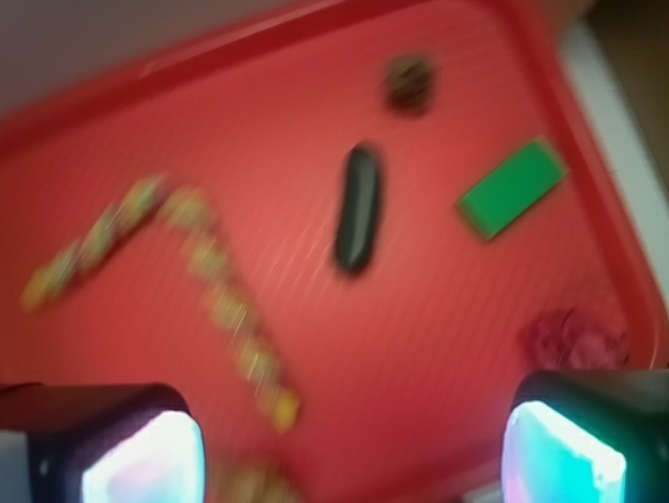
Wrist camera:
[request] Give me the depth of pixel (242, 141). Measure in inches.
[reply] 10.3 in.
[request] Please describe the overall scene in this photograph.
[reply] A red tray with a raised rim is viewed from above, and several small items are spread across it, including a bright green rectangular object, a dark elongated object, a bent multicoloured twisted strand, a small brown object and a crumpled dark pink object. Two dark gripper fingers with brightly lit, pale surfaces intrude at the lower left and lower right. The image is somewhat blurred.
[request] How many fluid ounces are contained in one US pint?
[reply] 16 US fluid ounces
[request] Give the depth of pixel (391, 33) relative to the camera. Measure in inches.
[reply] 10.5 in.
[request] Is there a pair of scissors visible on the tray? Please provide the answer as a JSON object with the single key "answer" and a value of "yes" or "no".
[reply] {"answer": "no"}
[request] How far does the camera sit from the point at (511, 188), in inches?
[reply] 9.5 in.
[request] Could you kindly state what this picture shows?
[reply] The picture shows a slightly blurred view, from between two gripper fingers, of a red tray holding a handful of small, assorted objects.
